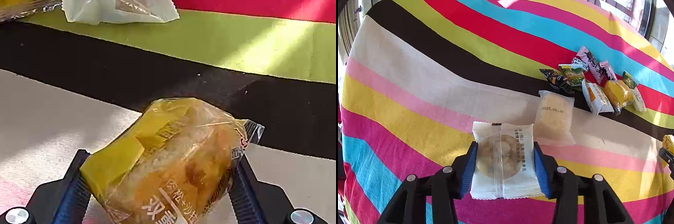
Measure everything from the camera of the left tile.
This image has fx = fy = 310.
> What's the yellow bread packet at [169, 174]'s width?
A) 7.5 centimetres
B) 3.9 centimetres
B
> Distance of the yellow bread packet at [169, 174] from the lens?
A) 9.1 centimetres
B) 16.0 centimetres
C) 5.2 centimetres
A
